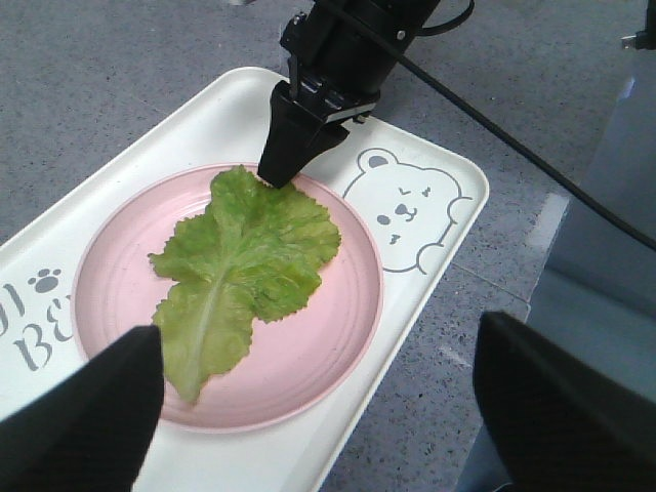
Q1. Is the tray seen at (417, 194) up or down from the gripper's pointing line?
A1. down

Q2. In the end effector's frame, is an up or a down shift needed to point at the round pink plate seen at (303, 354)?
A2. down

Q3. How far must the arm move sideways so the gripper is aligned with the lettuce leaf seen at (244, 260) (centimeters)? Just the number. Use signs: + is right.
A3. -4.4

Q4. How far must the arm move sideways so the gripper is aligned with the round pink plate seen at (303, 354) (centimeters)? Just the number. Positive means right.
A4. -0.5

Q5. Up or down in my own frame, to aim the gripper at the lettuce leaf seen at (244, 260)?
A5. down

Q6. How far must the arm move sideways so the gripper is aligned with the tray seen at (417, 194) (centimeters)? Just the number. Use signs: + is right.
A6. 8.7

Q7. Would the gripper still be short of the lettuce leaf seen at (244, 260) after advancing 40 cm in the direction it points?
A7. No

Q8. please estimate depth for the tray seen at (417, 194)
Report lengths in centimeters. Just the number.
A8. 41.3

